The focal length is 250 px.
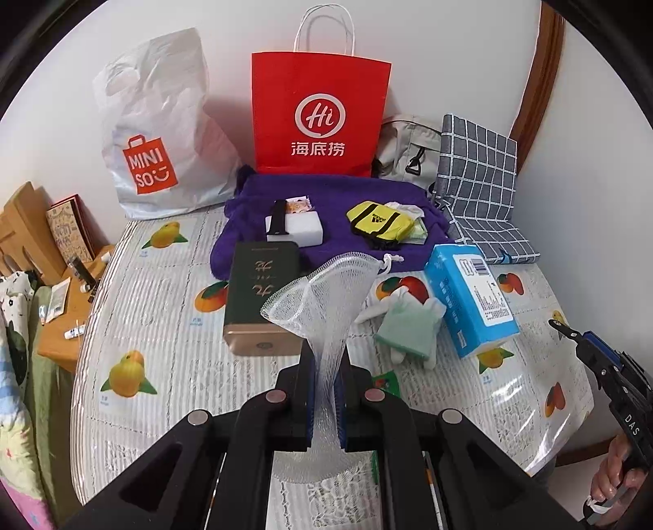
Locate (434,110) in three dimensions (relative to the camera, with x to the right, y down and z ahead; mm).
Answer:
(272, -422, 458)

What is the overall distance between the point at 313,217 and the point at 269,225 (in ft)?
0.220

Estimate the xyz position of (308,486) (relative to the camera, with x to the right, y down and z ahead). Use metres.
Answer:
(-0.014, 0.204, 0.190)

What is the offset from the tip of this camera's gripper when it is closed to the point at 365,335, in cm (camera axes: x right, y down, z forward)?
(5.4, 3.0, 17.3)

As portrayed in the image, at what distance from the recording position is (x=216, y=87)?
0.356 meters

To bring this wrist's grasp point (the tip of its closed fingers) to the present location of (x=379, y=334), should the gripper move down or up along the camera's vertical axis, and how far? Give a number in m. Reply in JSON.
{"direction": "down", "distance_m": 0.023}

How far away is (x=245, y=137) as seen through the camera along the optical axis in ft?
1.483

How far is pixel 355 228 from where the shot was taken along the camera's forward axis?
15.52 inches

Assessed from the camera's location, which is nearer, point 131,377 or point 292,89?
point 131,377

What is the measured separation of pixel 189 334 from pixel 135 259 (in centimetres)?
18.8

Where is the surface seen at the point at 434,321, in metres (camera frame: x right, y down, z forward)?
(0.139, 0.048, 0.287)

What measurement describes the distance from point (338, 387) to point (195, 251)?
1.141 ft

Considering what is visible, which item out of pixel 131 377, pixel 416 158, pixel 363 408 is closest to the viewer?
pixel 363 408

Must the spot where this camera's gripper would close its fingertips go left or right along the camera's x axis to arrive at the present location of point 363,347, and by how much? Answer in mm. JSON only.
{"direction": "right", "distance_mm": 49}

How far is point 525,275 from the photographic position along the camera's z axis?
410mm

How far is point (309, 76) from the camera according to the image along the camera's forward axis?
0.297 metres

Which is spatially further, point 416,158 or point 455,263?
point 416,158

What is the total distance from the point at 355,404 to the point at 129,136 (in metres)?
0.418

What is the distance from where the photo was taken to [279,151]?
0.405 m

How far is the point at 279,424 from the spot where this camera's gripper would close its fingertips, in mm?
64

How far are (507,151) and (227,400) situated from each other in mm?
717

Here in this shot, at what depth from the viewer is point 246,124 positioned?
17.09 inches

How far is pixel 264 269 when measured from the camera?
0.883ft

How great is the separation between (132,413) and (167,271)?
21.3cm

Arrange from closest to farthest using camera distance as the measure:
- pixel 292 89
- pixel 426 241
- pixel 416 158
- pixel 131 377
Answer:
pixel 131 377 < pixel 292 89 < pixel 426 241 < pixel 416 158

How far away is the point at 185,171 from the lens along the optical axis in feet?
1.037

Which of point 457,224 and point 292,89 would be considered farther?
point 457,224
